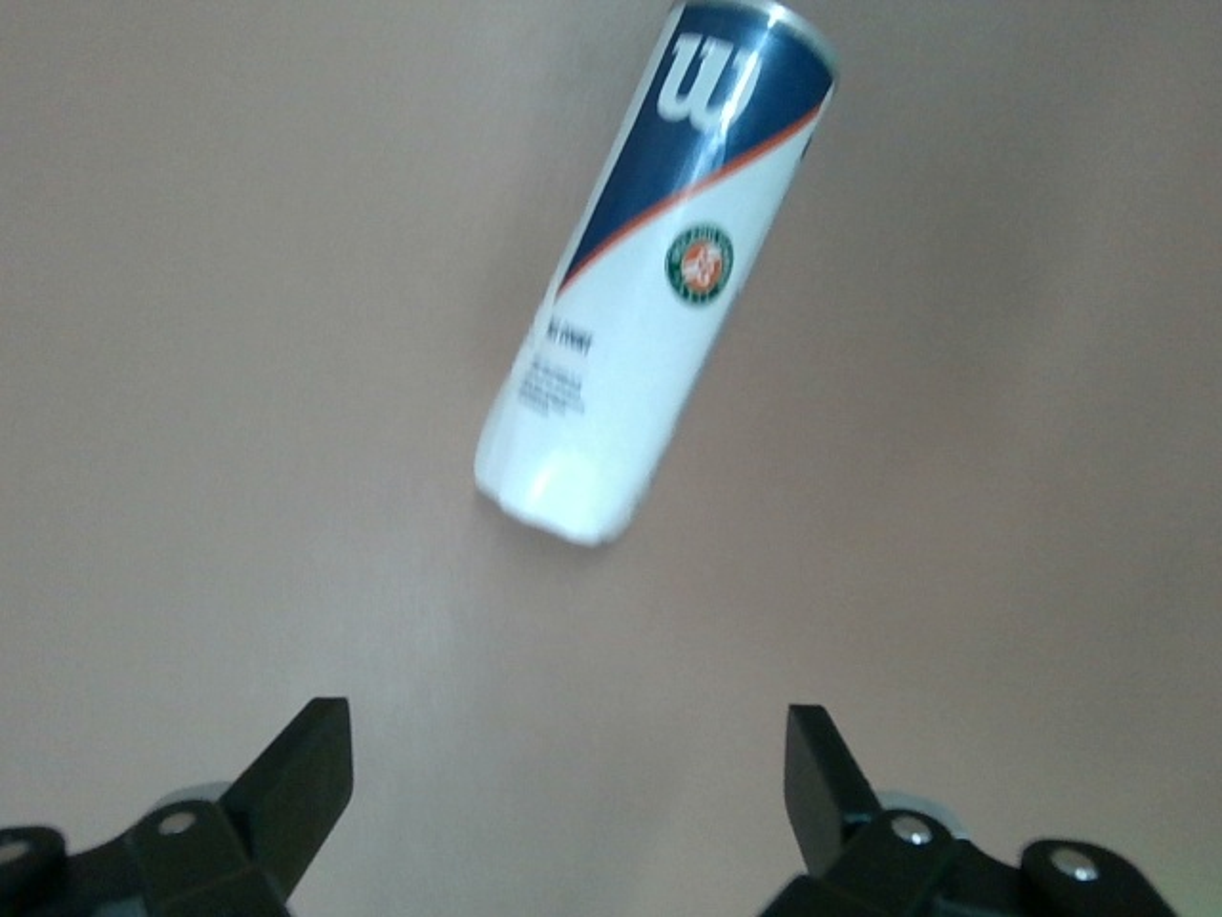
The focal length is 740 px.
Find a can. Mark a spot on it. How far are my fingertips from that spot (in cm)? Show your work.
Where the fingertips would meet: at (570, 746), depth ≈ 16.4 cm
Can: at (732, 96), depth ≈ 26.7 cm
Ahead = object depth - fingertip depth = 26.7 - 16.4 = 10.3 cm
Right of the fingertips ≈ 5.2 cm
Down from the fingertips ≈ -19.7 cm
Distance = sqrt(ahead^2 + right^2 + down^2) = sqrt(10.3^2 + 5.2^2 + (-19.7)^2) = 22.8 cm
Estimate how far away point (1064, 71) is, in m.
0.35
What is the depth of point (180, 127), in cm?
32.0
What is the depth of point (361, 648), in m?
0.37
